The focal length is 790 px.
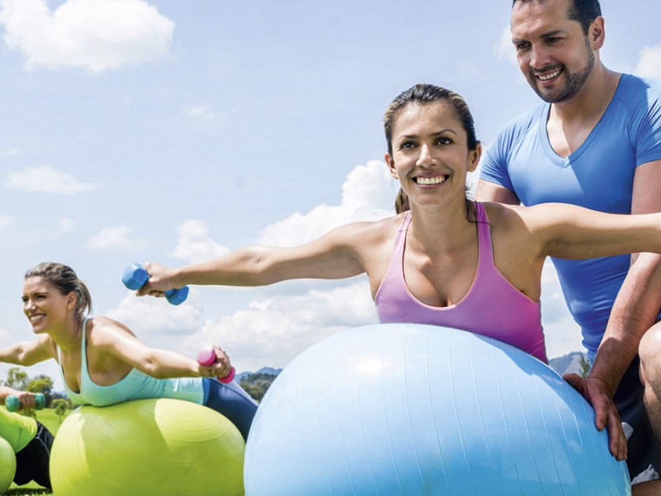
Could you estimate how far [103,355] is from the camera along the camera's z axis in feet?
20.2

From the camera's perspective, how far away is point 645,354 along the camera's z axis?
3349 mm

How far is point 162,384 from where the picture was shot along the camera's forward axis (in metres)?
6.39

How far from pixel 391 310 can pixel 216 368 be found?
155 cm

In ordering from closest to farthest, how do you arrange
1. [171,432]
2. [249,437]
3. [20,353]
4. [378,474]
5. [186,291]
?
1. [378,474]
2. [249,437]
3. [186,291]
4. [171,432]
5. [20,353]

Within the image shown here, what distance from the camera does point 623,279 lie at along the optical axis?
416 centimetres

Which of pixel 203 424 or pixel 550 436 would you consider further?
pixel 203 424

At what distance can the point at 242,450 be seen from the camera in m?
6.16

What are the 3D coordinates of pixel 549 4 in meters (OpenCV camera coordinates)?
(1.14, -1.27, 4.13)

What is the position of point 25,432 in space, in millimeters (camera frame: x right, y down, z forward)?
(-3654, 2222, 9577)

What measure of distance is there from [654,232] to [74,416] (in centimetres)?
463

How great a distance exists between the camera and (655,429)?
3.36 metres

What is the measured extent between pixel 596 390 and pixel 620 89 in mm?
1719

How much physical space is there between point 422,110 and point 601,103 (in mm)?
1210

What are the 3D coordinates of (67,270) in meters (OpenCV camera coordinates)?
(-2.17, 0.19, 6.64)

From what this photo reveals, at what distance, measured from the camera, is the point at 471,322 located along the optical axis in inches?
139

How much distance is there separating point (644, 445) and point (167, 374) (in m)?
3.16

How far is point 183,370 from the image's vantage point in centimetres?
538

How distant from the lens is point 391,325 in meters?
3.49

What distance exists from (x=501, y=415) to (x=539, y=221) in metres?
0.94

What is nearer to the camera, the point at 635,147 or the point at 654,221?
the point at 654,221

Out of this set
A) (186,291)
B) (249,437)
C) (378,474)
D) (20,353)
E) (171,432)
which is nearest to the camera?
(378,474)

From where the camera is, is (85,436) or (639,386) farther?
(85,436)
